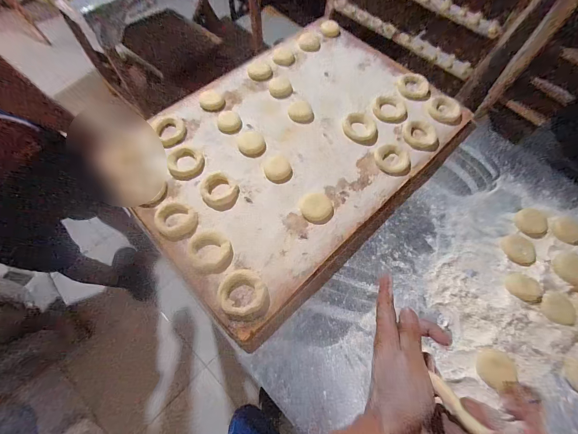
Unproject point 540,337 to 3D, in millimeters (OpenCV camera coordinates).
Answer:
(354, 168, 396)

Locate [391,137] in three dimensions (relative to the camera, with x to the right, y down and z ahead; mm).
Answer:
(193, -151, 533)

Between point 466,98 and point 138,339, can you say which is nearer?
point 138,339

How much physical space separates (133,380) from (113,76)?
1.550 metres

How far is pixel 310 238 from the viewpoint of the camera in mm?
441

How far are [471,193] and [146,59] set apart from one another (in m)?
1.665

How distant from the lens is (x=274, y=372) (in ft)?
1.225

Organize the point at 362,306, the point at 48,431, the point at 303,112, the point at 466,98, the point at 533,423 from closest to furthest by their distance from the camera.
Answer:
the point at 533,423 → the point at 362,306 → the point at 303,112 → the point at 48,431 → the point at 466,98

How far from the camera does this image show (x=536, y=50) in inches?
44.11

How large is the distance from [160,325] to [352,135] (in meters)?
1.157

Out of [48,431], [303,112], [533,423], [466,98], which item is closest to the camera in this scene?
[533,423]

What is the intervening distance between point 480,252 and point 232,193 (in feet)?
1.367

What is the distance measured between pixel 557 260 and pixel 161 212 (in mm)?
631

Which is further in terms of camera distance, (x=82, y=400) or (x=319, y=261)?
(x=82, y=400)

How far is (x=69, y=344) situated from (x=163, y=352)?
13.62 inches

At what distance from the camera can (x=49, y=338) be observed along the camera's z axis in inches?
41.80

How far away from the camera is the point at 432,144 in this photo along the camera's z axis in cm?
52.2

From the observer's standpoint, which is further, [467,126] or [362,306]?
[467,126]

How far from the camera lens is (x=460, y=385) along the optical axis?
0.373 meters

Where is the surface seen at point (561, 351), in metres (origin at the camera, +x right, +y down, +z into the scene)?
(0.377, 0.186, 0.391)

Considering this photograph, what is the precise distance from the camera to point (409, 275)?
1.453 feet

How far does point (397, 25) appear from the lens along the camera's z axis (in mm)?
1468

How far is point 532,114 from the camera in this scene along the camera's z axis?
4.052 feet
